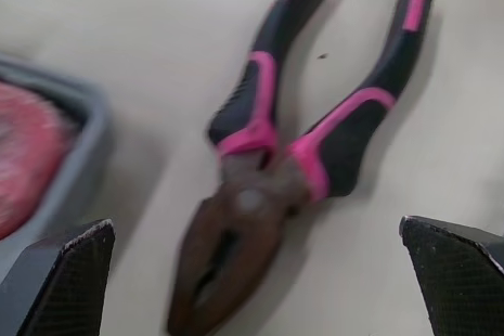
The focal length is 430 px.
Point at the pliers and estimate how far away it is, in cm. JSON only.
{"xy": [229, 246], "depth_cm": 11.7}
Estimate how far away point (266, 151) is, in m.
0.130
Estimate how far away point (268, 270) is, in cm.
11.8
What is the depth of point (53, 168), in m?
0.126
